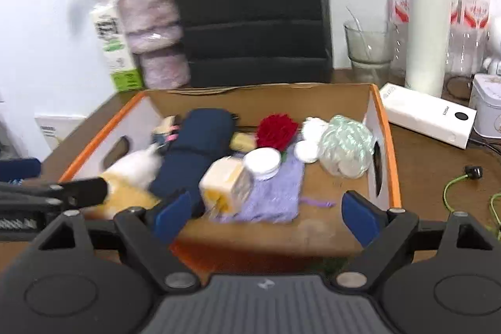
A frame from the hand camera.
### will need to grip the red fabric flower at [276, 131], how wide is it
I'd put it at 4.6cm.

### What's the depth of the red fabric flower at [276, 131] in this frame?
34.9cm or so.

